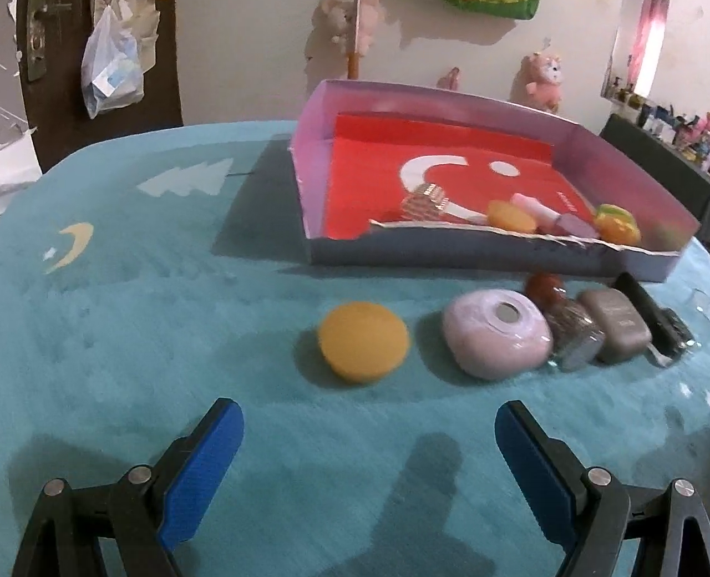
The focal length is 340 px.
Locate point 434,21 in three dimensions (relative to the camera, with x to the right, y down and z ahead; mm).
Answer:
(269, -958, 925)

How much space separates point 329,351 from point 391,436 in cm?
4.2

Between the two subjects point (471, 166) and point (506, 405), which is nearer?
point (506, 405)

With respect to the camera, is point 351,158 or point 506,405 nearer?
point 506,405

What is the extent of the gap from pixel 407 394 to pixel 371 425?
0.070 ft

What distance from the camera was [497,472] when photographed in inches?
4.39

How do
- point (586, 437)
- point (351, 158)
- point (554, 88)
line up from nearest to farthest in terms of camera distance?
1. point (586, 437)
2. point (351, 158)
3. point (554, 88)

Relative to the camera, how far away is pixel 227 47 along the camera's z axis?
0.980 m

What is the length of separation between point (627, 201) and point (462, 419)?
0.303 metres

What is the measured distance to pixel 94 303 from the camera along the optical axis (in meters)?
0.162

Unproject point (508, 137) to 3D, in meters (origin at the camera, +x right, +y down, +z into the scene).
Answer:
(0.170, -0.173, 0.331)

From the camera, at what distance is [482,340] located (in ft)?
0.438

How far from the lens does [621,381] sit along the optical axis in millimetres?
142

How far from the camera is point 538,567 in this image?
0.081 metres

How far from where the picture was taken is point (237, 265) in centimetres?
19.0

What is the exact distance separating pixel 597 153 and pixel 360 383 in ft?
1.220

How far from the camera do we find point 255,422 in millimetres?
124

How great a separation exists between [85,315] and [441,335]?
200mm

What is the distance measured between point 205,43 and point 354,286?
4.370 feet

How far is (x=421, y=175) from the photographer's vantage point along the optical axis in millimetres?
288

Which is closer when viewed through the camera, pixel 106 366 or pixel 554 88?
pixel 106 366

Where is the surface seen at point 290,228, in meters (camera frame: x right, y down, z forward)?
(-0.042, -0.039, 0.218)

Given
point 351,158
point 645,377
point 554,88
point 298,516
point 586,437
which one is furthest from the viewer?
point 554,88
